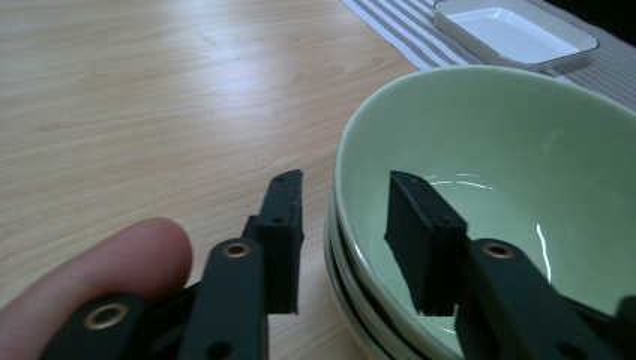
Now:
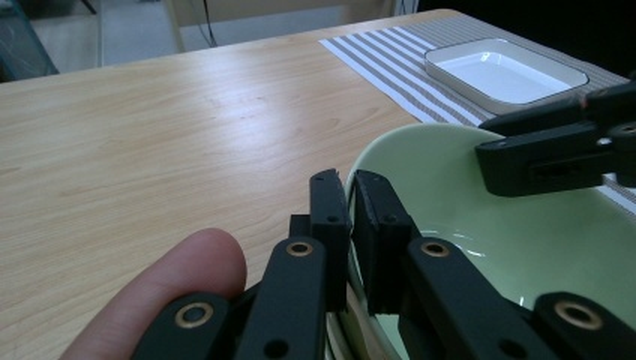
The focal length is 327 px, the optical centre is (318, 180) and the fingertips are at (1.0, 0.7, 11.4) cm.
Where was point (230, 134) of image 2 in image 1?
[226, 75]
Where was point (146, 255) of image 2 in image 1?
[139, 198]
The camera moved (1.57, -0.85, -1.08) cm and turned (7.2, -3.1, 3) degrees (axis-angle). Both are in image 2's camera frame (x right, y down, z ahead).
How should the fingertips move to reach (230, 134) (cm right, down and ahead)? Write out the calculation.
Same point in image 1: (226, 75)
Lens distortion: small
Without the rotation = (226, 75) rotated by (-7.2, 3.1, -3) degrees = (243, 124)
Parallax in x = 243 − 230 = 13 px
Pixels from centre = 243 − 318 = -75 px
Depth = (focal length × move right − pixels from centre × move ahead) ÷ parallax = (327 × 1.57 − (-75) × (-1.08)) ÷ 13 = (513.39 − 81) ÷ 13 = 432.39 ÷ 13 = 33.3 cm
Right of the camera = (x − centre x) × depth ÷ focal length = (230 − 318) × 33.3 ÷ 327 = -9.0 cm
Down from the camera = (y − centre y) × depth ÷ focal length = (134 − 180) × 33.3 ÷ 327 = -4.7 cm
From the fingertips = (right, down, depth) − fingertips = (-9.0, -4.7, 33.3) − (1.0, 0.7, 11.4) = (-10.0, -5.4, 21.9) cm
Is that point where the fingertips would close? no
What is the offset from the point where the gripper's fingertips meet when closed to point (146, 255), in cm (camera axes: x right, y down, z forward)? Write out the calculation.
Same point in image 1: (139, 198)
Lens distortion: small
Without the rotation = (139, 198) rotated by (-7.2, 3.1, -3) degrees = (161, 247)
Parallax in x = 161 − 146 = 15 px
Pixels from centre = 161 − 318 = -157 px
Depth = (focal length × move right − pixels from centre × move ahead) ÷ parallax = (327 × 1.57 − (-157) × (-1.08)) ÷ 15 = (513.39 − 169.56) ÷ 15 = 343.83 ÷ 15 = 22.9 cm
Right of the camera ≈ -12.2 cm
Down from the camera ≈ 5.3 cm
From the fingertips = (right, down, depth) − fingertips = (-12.2, 5.3, 22.9) − (1.0, 0.7, 11.4) = (-13.2, 4.6, 11.5) cm
Is that point where the fingertips would close? no
